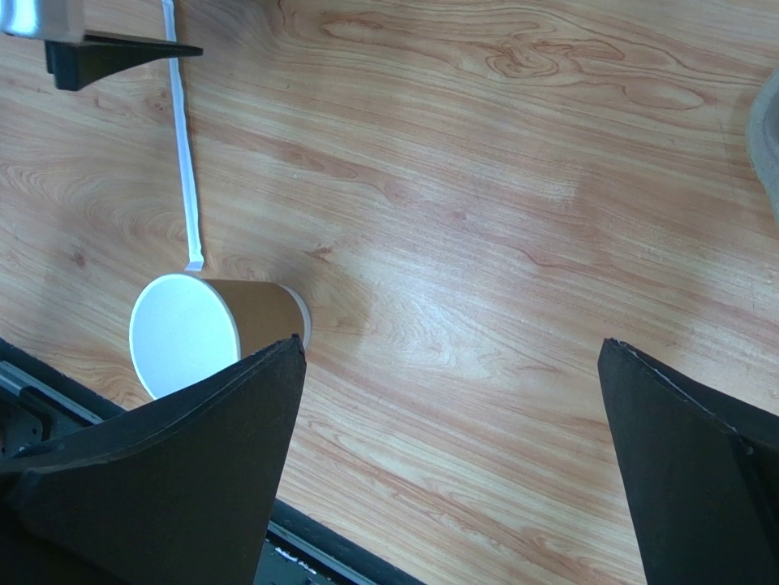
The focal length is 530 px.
[request] Is the kraft cup near column 204, row 322 still farther away than 4.7 centimetres along the line the tool tip is pointing?
(A) Yes
(B) No
[reply] A
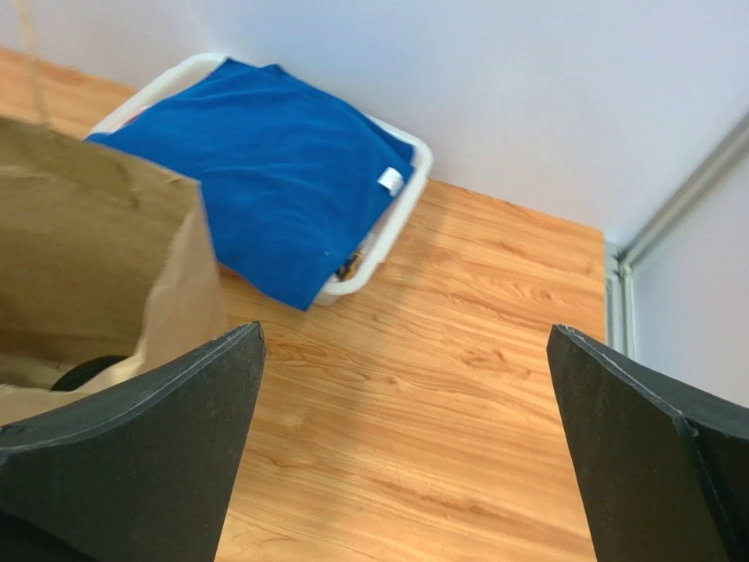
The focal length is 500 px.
[request] Is the bag near column 69, row 275 still farther away than 13 centimetres along the line the tool tip is pointing?
(A) No
(B) Yes
[reply] B
